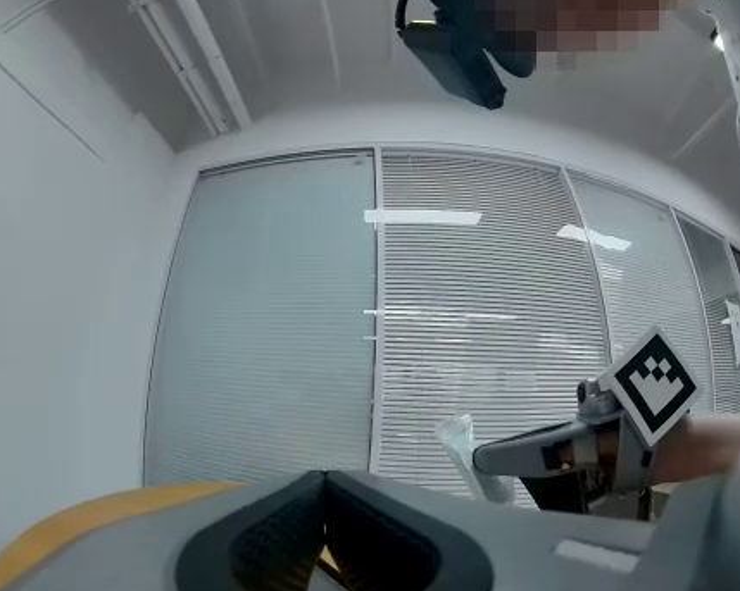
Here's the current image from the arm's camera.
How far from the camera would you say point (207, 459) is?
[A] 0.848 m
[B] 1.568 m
A
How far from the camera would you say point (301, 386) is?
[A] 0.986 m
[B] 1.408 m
A
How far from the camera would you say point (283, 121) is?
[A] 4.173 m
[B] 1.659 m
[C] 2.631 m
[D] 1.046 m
B
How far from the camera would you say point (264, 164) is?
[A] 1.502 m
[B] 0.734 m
A
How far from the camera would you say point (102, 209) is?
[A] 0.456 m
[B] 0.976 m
B
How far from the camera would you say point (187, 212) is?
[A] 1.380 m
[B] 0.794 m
A
